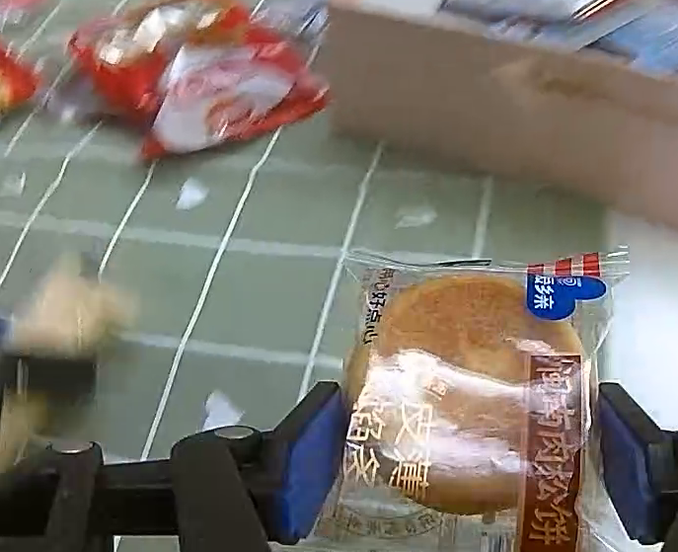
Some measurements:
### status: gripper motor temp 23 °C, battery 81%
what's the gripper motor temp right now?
23 °c

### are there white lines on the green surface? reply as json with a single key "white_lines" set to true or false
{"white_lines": true}

### Is the spot at x=583, y=109 nearer the camera than the round wrapped pastry at x=472, y=397 is? Write 1 for yes and 0 for no.
0

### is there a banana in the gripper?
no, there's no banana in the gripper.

### Estimate the true distance between the round wrapped pastry at x=472, y=397 and the spot at x=583, y=109.
My estimate is 162 millimetres.

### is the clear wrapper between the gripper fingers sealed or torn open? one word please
sealed

